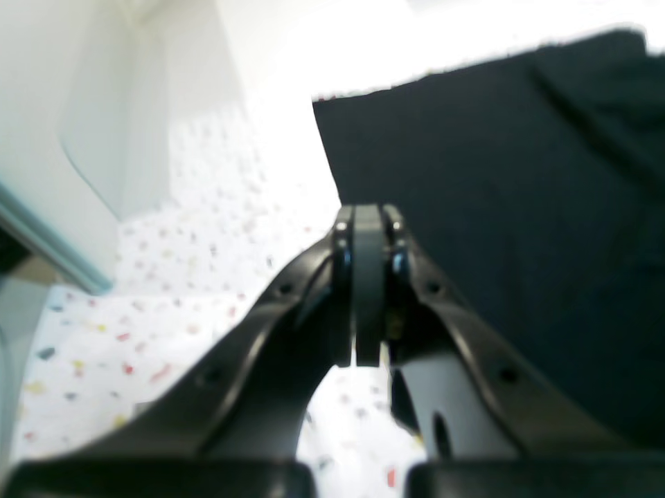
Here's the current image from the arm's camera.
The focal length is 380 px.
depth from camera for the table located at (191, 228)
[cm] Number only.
41.9

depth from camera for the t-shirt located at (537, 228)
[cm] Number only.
32.8

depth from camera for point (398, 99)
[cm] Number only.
49.3

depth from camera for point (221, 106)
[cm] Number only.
56.4

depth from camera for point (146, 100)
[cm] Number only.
60.6

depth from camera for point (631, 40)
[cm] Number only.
46.7

